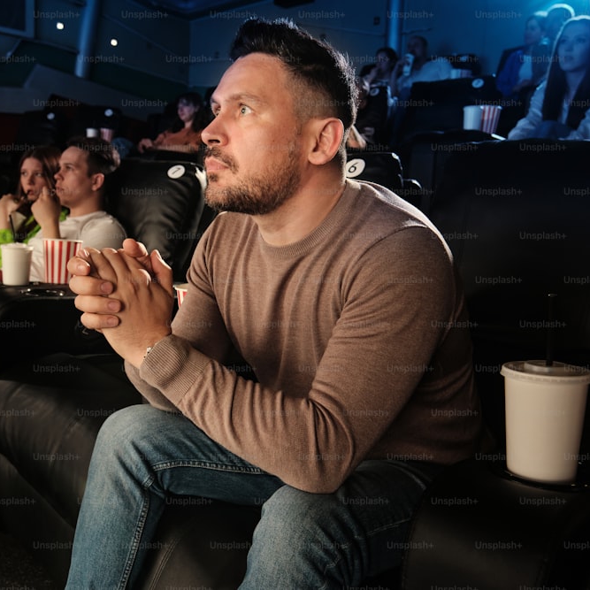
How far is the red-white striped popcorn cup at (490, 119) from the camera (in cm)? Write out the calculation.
Endpoints: (491, 104), (491, 134)
Physical span ≈ 12.5 cm
Span in the image = 134 - 104 = 30 px
Focal length ≈ 710 px
Distance = focal length · physical span / span in the image = 710 · 12.5 / 30 = 295.8 cm
